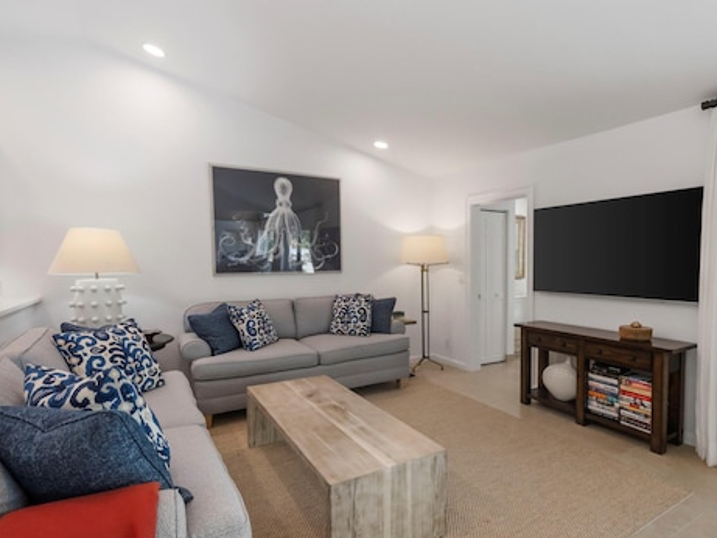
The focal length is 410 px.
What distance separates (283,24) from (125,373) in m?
2.36

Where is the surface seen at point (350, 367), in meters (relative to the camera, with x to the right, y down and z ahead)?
(-0.05, 0.90, 3.82)

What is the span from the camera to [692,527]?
6.08 ft

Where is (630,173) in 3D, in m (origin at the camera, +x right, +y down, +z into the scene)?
(2.11, -0.74, 2.98)

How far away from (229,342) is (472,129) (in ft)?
9.24

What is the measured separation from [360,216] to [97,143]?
99.6 inches

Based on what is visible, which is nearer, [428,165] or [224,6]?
[224,6]

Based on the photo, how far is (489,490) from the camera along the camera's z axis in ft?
7.44

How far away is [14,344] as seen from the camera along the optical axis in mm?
2234

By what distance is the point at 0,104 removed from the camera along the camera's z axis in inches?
135

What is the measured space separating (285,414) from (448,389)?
2110mm

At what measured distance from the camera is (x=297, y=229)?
4.43 m

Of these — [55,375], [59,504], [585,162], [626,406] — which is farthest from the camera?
[585,162]

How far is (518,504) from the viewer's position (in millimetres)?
2127

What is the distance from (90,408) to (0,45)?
3.50m

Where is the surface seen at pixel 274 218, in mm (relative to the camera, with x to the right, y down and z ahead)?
(-842, -530, 4333)

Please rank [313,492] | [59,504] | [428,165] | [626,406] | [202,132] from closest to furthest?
[59,504], [313,492], [626,406], [202,132], [428,165]

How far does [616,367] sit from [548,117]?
200 centimetres

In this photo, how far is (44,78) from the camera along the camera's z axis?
3520 millimetres

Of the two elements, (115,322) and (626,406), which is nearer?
(626,406)

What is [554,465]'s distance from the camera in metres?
2.49

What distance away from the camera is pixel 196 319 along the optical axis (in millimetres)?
3601

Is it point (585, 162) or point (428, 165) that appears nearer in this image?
point (585, 162)
